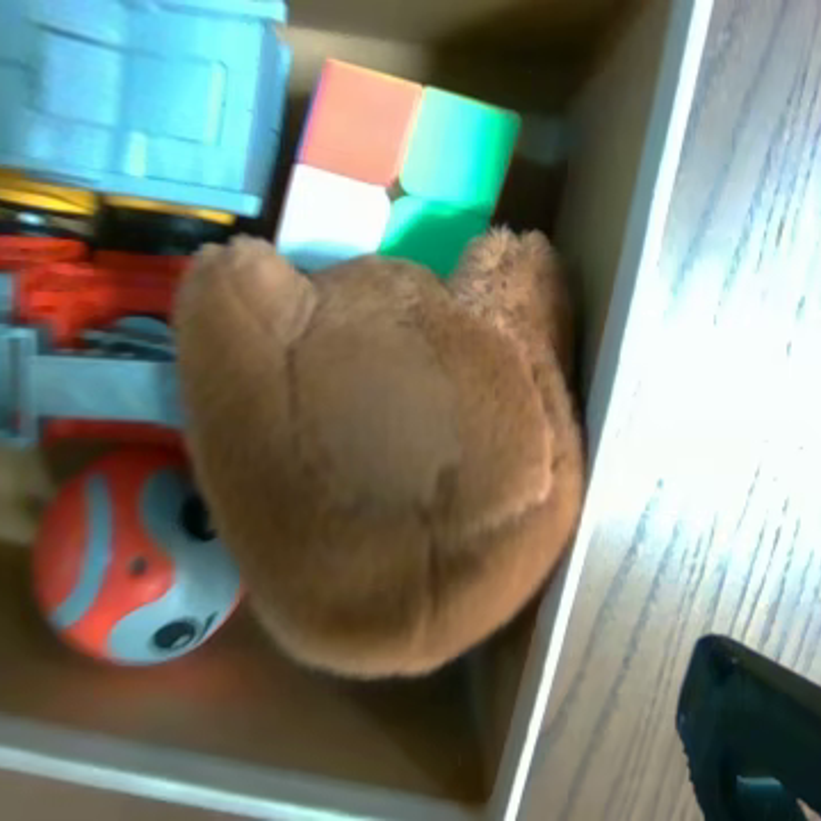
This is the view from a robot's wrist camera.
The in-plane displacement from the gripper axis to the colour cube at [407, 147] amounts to 22 mm right and 51 mm up.
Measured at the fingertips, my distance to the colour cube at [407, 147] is 127 mm.
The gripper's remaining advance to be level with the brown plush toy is 51 mm.
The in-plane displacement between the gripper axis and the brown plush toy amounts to 14 mm right and 9 mm up.
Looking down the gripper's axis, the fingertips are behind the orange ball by 73 mm.
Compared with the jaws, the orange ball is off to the left.
